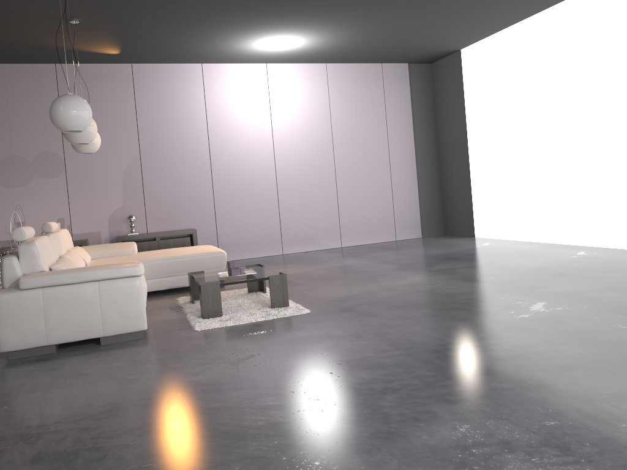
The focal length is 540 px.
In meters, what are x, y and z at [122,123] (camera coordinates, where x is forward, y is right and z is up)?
(7.75, -2.73, 1.21)

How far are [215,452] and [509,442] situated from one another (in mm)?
1051

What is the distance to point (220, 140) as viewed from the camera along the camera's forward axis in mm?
8207

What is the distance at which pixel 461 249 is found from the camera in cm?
726

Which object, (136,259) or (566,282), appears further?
(136,259)

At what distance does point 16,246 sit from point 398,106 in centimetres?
615

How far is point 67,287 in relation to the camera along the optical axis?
12.0 ft

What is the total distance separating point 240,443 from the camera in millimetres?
2055

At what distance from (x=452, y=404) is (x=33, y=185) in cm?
684

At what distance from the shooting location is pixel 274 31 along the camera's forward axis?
684 cm

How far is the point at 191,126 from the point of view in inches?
318

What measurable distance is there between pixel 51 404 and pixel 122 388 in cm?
34

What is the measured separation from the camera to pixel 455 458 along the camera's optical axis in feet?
5.94

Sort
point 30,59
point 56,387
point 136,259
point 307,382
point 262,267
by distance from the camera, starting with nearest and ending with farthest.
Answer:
point 307,382 < point 56,387 < point 262,267 < point 136,259 < point 30,59

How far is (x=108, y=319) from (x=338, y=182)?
5559 millimetres

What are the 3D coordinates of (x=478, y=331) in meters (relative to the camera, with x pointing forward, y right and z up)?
(3.30, 1.00, -0.75)

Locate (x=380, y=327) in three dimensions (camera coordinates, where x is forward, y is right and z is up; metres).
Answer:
(3.60, 0.45, -0.79)

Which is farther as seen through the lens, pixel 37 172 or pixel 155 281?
pixel 37 172

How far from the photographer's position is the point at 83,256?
5.41 meters

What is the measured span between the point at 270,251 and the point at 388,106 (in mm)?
3161

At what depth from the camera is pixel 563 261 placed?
221 inches

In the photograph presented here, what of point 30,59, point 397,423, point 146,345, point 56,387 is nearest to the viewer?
point 397,423

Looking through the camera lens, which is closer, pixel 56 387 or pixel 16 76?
pixel 56 387
